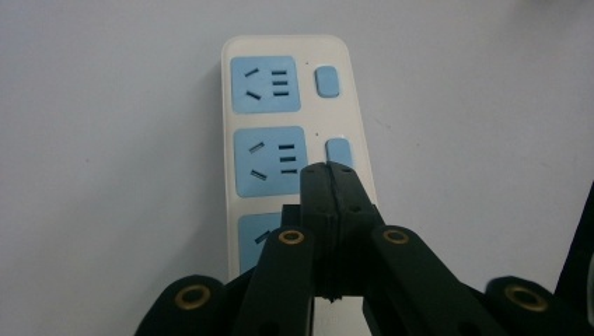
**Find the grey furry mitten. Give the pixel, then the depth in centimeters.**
I don't see any grey furry mitten in this image.

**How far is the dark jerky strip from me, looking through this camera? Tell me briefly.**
I can't spot any dark jerky strip.

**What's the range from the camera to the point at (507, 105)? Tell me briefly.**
The depth is 20.4 centimetres.

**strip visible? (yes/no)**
Yes.

